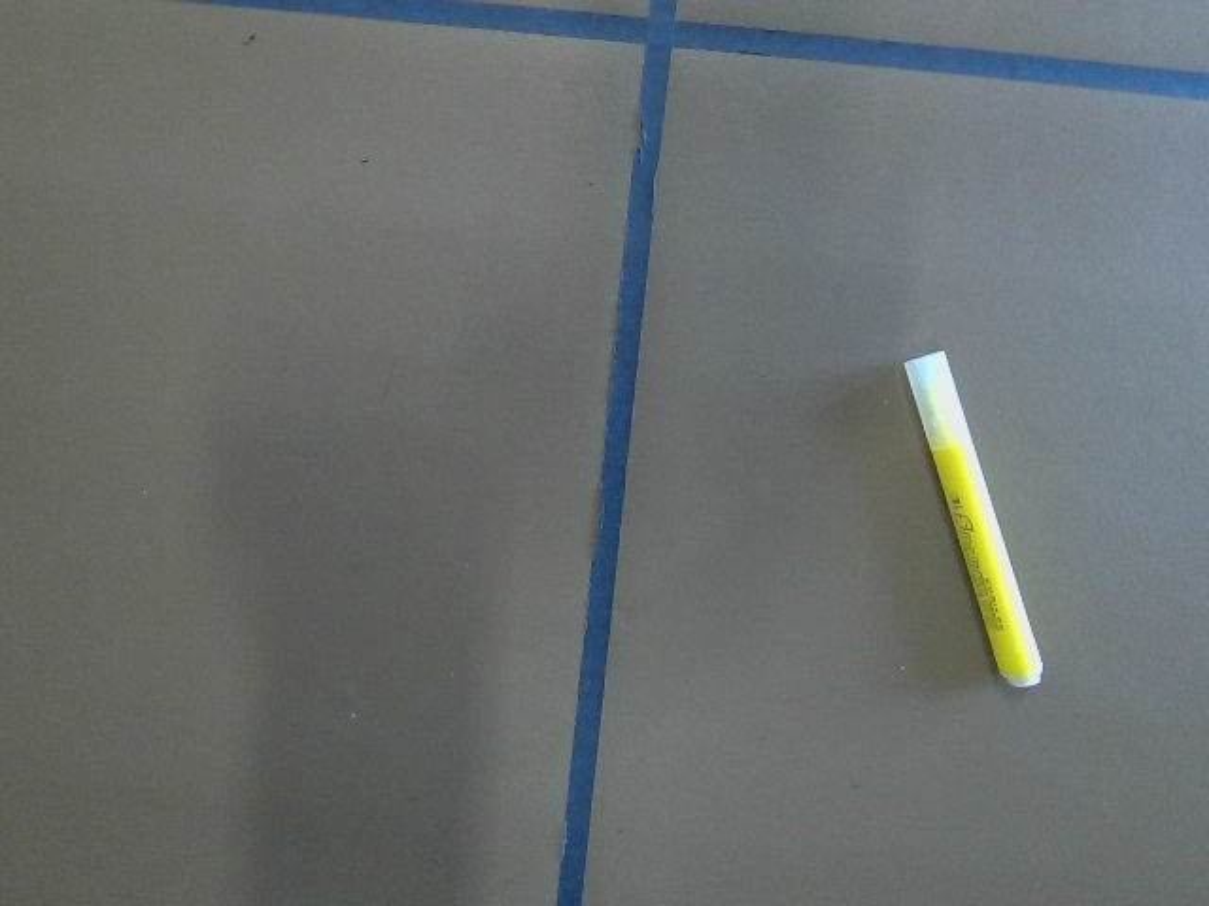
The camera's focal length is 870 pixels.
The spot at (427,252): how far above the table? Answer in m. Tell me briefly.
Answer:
It's 0.000 metres up.
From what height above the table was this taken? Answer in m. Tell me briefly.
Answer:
The camera is at 0.341 metres.
